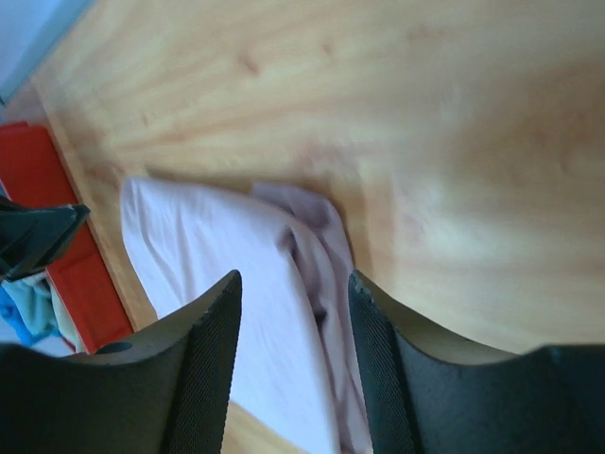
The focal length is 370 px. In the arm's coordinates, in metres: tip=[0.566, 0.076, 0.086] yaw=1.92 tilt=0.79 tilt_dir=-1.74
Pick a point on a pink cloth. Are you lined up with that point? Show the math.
Pink cloth: at (190, 234)
Where the gripper would land if it went straight down: (377, 219)
Error right in the picture ~ -0.144 m
Error up in the picture ~ -0.054 m
Picture right, in the arm's axes = (cos(yaw), sin(yaw)) = (cos(1.92), sin(1.92)) = (-0.342, 0.940)
Picture up, in the arm's axes = (-sin(yaw), cos(yaw)) = (-0.940, -0.342)
Move = error right * picture right + error up * picture up = -0.144 * (-0.342, 0.940) + (-0.054) * (-0.940, -0.342) = (0.100, -0.117) m
Goal = tip + move = (0.566, 0.076) + (0.100, -0.117) = (0.666, -0.041) m
Distance to move = sqrt(0.100**2 + (-0.117)**2) = 0.154 m
Lined up (within 0.02 m)? 0.154 >= 0.02, so no
